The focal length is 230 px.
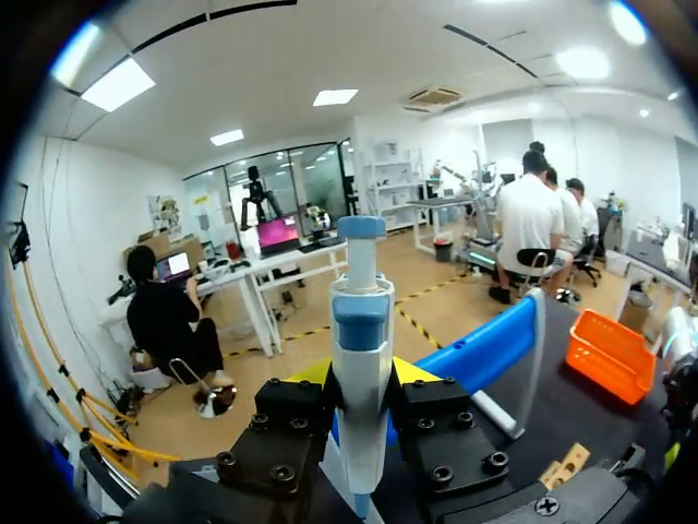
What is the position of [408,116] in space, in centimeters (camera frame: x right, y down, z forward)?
(104.6, -342.7, 414.0)

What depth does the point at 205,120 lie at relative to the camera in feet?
7.25

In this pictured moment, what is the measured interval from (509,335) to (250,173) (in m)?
3.12

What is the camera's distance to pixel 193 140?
2691 mm

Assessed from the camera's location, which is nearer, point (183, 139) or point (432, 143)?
point (183, 139)

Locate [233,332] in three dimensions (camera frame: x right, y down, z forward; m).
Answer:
(-1.306, 0.610, 2.087)

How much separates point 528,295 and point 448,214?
201.01 inches

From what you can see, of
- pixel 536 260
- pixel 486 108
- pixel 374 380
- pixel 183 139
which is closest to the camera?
pixel 374 380

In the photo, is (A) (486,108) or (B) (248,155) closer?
(A) (486,108)

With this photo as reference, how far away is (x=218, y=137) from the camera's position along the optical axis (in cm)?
305.5

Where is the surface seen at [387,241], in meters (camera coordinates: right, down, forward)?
(0.492, -0.569, 4.144)

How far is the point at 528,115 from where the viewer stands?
307.1cm

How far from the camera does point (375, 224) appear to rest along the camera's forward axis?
84 mm

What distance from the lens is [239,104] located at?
7.130 feet

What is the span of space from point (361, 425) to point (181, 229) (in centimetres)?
518.2

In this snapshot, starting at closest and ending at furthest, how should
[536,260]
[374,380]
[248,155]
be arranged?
[374,380], [536,260], [248,155]

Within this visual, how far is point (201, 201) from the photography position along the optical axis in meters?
4.29

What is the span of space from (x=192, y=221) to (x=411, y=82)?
5142 mm

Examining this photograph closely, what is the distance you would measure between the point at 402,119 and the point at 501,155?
263.7cm

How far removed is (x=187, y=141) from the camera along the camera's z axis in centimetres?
259.1

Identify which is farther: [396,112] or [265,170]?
[265,170]

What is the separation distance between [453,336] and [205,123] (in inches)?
161.73

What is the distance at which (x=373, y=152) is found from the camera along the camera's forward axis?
13.476ft
